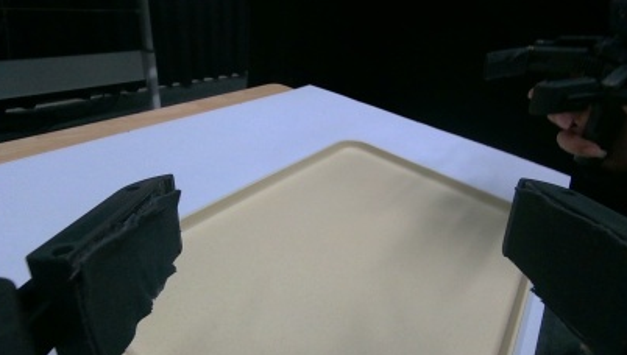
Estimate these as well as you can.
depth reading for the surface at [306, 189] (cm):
39
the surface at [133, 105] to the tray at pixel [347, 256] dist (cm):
210
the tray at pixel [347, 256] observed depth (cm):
31
